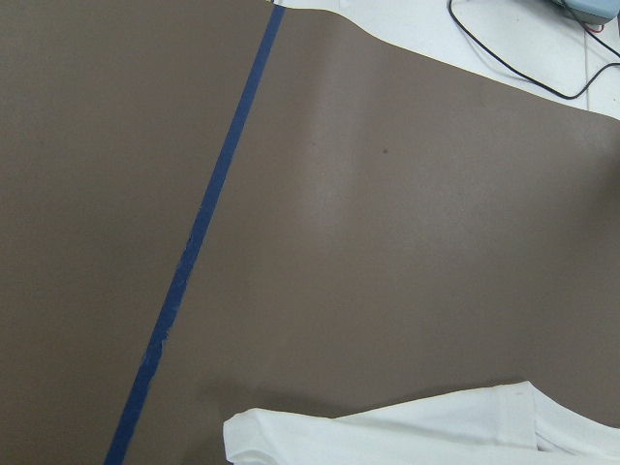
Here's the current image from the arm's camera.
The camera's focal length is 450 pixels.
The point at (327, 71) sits 39.0 centimetres from the camera.
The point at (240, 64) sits 37.3 centimetres from the camera.
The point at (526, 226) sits 37.5 centimetres from the camera.
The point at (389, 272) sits 33.4 centimetres from the camera.
